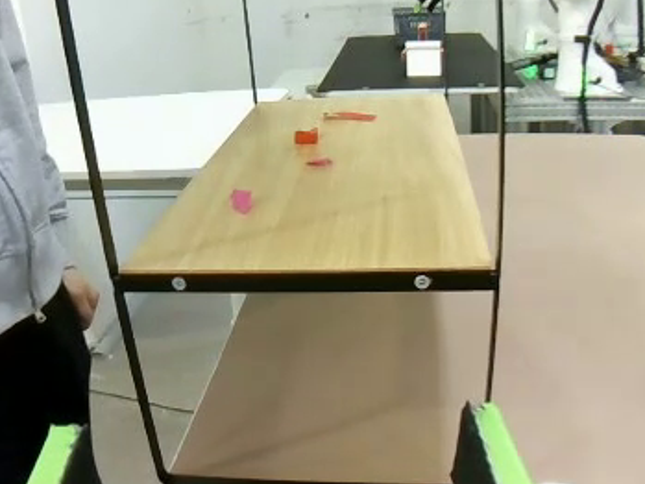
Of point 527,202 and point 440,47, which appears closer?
point 527,202

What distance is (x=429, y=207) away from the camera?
1.319 ft

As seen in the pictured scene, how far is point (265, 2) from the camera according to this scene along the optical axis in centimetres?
340.5

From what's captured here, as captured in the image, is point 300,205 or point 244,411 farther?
point 244,411

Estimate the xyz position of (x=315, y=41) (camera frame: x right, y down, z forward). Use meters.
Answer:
(-0.022, -1.064, 3.462)

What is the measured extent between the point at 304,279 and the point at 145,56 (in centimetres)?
276.6

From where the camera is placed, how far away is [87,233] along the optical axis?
191.6 cm

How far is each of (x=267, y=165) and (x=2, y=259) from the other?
27.8 cm

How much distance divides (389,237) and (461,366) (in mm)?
203

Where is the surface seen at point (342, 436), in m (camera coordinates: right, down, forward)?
(0.016, 0.136, 0.457)

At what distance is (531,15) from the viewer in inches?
101.95

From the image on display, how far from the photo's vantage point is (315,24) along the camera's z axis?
3.430m

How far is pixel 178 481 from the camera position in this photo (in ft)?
1.350

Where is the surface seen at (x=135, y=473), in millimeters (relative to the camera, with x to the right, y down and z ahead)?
(-462, 596, 1591)

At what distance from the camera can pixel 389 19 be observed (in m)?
3.380

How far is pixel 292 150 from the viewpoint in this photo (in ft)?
1.724

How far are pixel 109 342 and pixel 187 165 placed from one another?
127.6cm

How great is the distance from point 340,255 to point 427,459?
0.173m

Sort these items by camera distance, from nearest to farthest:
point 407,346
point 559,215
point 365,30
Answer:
point 407,346 → point 559,215 → point 365,30

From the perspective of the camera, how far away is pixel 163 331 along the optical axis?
2.185m

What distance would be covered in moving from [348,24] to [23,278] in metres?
3.074

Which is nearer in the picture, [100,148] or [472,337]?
[472,337]

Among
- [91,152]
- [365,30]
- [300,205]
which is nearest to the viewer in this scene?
[91,152]
